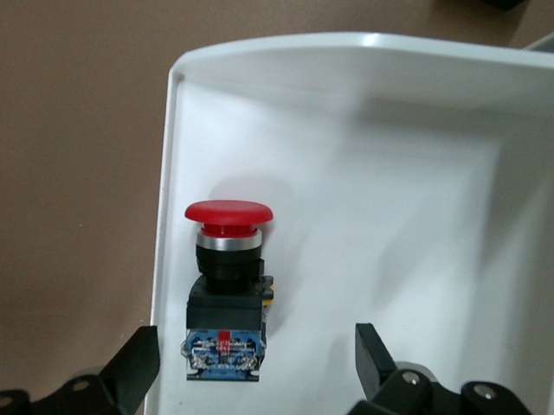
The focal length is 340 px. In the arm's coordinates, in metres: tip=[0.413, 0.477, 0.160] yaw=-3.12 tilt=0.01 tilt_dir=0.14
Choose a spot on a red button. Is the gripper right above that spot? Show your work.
Red button: pixel (226, 218)
Spot straight below the gripper: (256, 330)
Offset right in the image ≈ -0.011 m
Offset up in the image ≈ 0.058 m
Image right, in the arm's axes = (cos(yaw), sin(yaw)) = (cos(-3.12), sin(-3.12)) = (-1.000, -0.022)
Image up, in the arm's axes = (-sin(yaw), cos(yaw)) = (0.022, -1.000)
Move = offset right * image right + offset up * image up = -0.011 * (-1.000, -0.022) + 0.058 * (0.022, -1.000) = (0.012, -0.058) m
Target = tip + move = (0.413, 0.477) + (0.012, -0.058) = (0.425, 0.419) m
Distance to move = sqrt(0.012^2 + (-0.058)^2) = 0.059 m
Lined up (within 0.02 m)? 0.059 >= 0.02, so no
